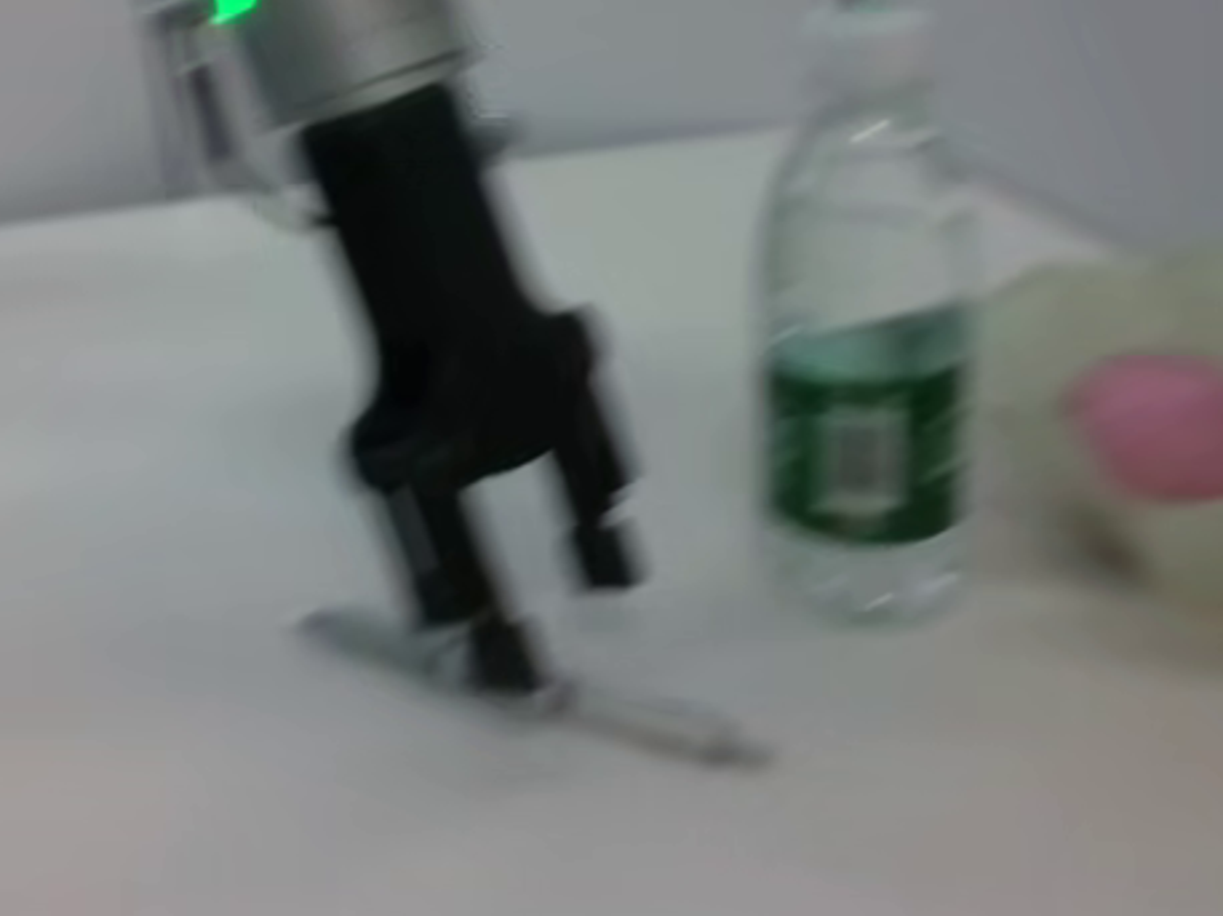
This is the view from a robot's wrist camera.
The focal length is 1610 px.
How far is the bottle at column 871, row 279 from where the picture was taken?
0.436m
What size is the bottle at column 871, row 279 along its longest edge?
0.179m
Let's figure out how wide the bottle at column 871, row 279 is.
0.057m
